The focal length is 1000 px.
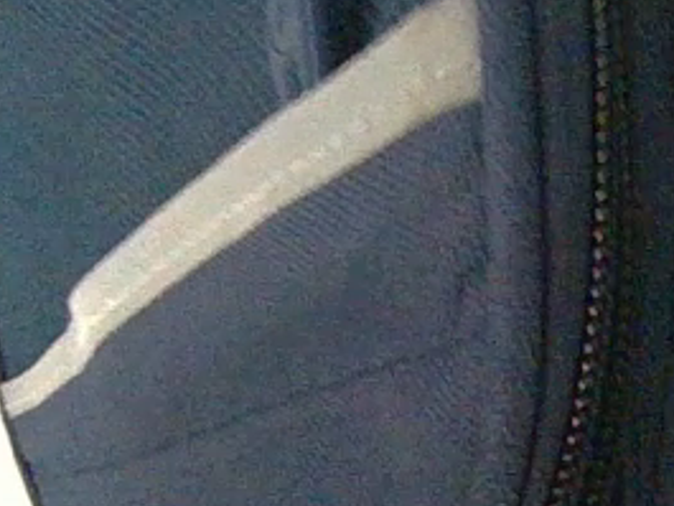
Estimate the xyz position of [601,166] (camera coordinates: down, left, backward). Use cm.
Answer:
(-0.7, -2.2, -8.2)

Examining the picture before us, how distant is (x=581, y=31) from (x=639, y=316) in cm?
2.5

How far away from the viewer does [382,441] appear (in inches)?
4.28

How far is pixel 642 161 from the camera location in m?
0.08

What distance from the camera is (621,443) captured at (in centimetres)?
8.8

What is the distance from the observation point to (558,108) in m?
0.08

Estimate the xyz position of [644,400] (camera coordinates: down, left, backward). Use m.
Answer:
(0.013, -0.028, -0.087)

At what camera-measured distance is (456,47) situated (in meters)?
0.09

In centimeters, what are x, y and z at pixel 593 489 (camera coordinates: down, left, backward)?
(2.2, -2.4, -9.0)

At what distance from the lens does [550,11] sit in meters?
0.08

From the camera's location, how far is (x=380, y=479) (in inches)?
4.30

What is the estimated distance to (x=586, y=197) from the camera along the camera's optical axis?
8.3cm

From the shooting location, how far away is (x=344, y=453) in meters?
0.12
